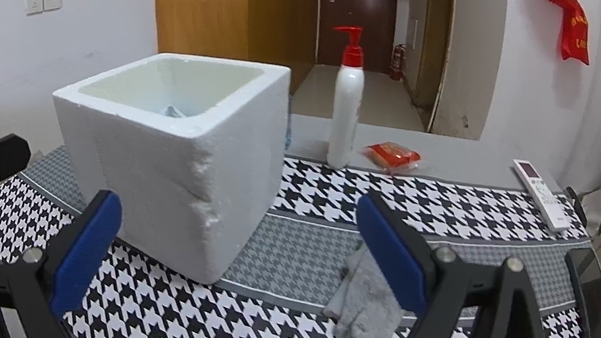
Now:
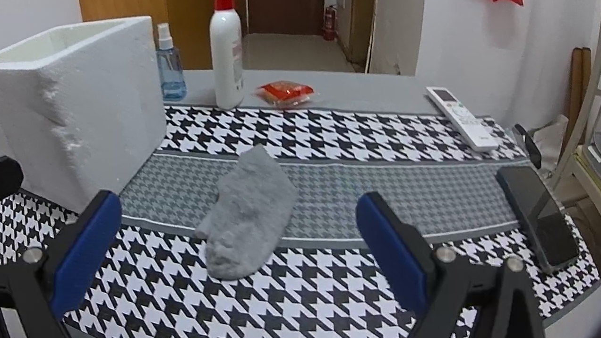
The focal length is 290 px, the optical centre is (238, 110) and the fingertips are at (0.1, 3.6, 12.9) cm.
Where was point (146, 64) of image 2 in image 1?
[280, 121]
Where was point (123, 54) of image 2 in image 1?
[266, 113]
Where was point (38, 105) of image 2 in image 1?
[181, 176]
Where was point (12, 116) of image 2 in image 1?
[128, 171]
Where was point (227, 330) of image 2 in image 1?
out of view
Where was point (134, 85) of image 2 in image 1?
[268, 144]
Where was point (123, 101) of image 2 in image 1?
[258, 164]
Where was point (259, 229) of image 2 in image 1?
[385, 309]
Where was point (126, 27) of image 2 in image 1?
[272, 82]
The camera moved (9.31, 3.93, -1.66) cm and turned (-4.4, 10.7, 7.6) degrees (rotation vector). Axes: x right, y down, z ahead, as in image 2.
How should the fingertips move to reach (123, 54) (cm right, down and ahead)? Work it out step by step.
Match in image 1: (266, 113)
Lens distortion: too large to triangulate
Depth: about 27.2 cm
Right of the camera: about -11.6 cm
Down from the camera: about -5.6 cm
From the fingertips = (right, down, depth) - fingertips = (-11.6, -5.6, 27.2) - (0.1, 3.6, 12.9) = (-11.7, -9.2, 14.3) cm
Between the fingers? no
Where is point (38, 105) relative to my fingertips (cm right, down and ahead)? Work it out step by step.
Match in image 1: (181, 176)
Lens distortion: too large to triangulate
Depth: about 19.2 cm
Right of the camera: about -15.9 cm
Down from the camera: about -0.4 cm
From the fingertips = (right, down, depth) - fingertips = (-15.9, -0.4, 19.2) - (0.1, 3.6, 12.9) = (-16.0, -4.0, 6.3) cm
Between the fingers? no
